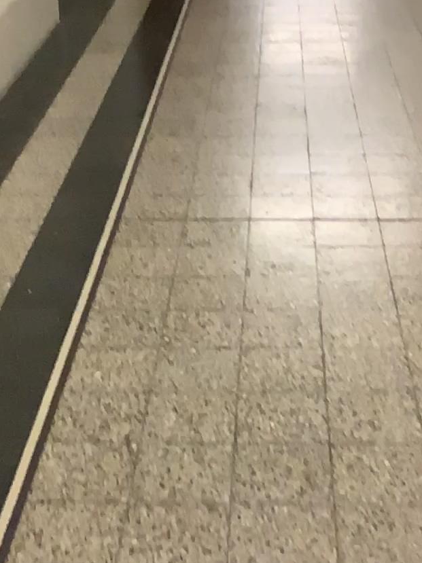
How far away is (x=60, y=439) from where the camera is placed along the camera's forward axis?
231cm

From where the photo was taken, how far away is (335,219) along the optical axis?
3.33 metres

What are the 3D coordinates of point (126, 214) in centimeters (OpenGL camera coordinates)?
(-26, 21, -338)

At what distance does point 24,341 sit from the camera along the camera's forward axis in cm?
268

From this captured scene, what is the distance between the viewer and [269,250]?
10.3 ft

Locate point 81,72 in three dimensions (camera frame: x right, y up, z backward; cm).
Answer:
(-57, 92, -478)

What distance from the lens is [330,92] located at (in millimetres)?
4481

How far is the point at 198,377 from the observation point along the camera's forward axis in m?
2.51

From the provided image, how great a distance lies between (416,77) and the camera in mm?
4653

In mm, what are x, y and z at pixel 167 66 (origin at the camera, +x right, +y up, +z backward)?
(-191, 946, -4790)

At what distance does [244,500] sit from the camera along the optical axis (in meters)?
2.10

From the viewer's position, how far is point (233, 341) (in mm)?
2658
